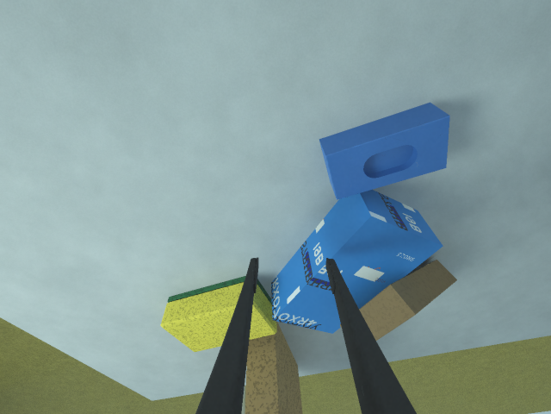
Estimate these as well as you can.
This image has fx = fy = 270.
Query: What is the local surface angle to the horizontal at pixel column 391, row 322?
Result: approximately 58°
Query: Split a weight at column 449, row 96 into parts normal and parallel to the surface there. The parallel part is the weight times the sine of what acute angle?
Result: approximately 0°
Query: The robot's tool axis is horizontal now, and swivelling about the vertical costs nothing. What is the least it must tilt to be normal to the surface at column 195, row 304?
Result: approximately 0°
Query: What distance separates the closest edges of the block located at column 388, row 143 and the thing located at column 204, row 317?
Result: approximately 5 inches
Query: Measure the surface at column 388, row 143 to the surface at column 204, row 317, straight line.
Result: approximately 8 inches
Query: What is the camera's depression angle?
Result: approximately 51°
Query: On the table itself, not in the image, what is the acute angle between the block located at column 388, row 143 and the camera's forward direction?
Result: approximately 75°
